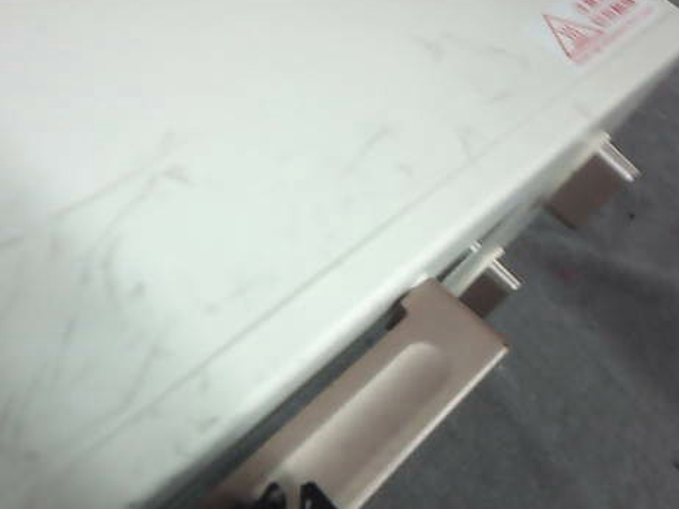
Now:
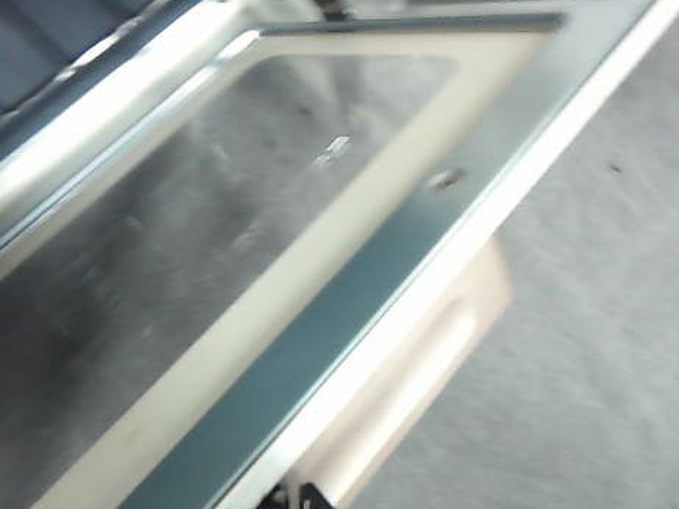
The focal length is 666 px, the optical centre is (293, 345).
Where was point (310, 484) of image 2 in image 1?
on the gripper
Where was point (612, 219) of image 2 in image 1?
out of view
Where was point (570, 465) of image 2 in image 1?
out of view
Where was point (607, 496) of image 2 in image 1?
out of view
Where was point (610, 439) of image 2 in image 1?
out of view
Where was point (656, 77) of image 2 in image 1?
out of view
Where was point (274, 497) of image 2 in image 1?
on the gripper
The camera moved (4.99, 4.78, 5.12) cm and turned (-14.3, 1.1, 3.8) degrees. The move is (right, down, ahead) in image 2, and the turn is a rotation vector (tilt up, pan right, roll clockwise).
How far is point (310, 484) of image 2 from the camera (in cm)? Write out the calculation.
In image 1: it moves with the camera, so can't triangulate
Depth: about 11.9 cm
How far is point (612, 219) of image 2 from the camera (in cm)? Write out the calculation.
In image 1: out of view, so can't triangulate
Depth: about 34.3 cm
